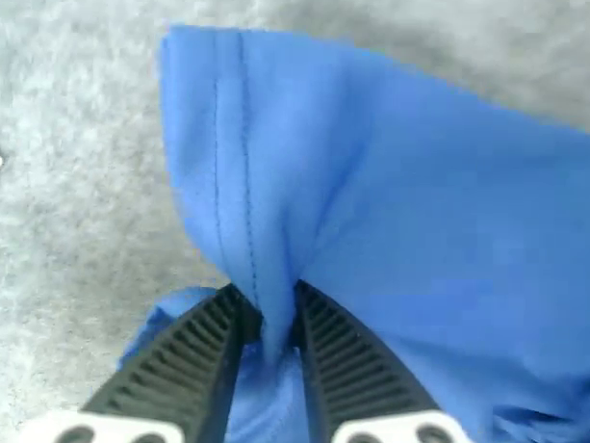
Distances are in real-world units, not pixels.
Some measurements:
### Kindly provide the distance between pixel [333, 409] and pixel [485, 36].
145 millimetres

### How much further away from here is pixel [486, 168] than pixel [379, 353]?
62 millimetres

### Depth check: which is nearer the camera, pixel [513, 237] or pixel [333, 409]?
pixel [333, 409]

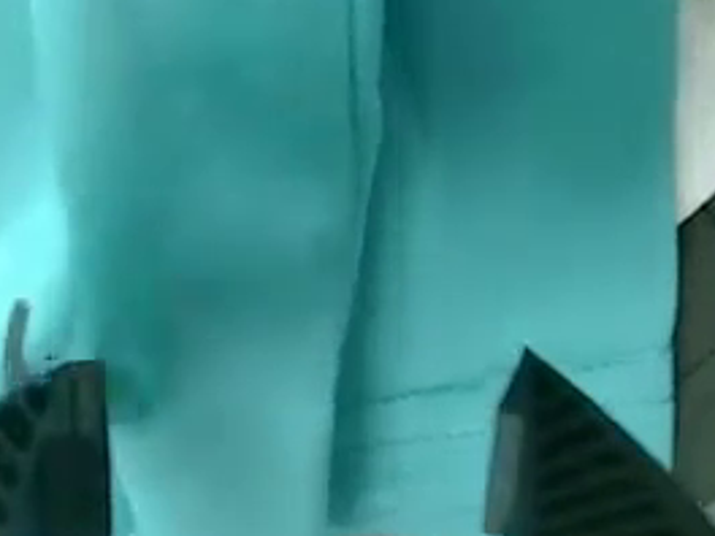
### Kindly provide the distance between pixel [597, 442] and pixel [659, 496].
9 millimetres

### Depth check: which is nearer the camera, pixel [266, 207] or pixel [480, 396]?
pixel [266, 207]

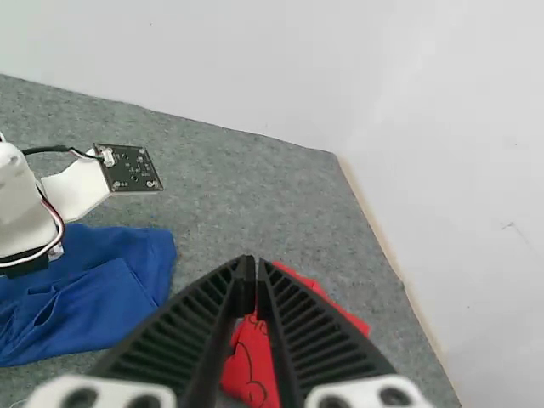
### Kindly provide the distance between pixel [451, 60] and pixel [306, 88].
205 millimetres

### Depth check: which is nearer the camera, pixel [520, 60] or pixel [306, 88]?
pixel [520, 60]

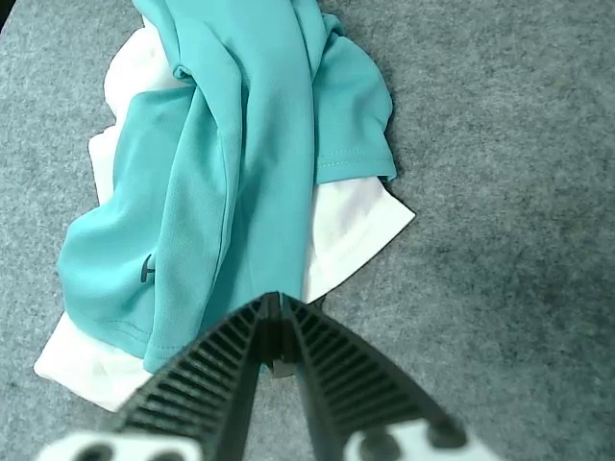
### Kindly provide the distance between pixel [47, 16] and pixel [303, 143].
299 millimetres

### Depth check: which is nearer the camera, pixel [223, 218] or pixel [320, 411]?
pixel [320, 411]

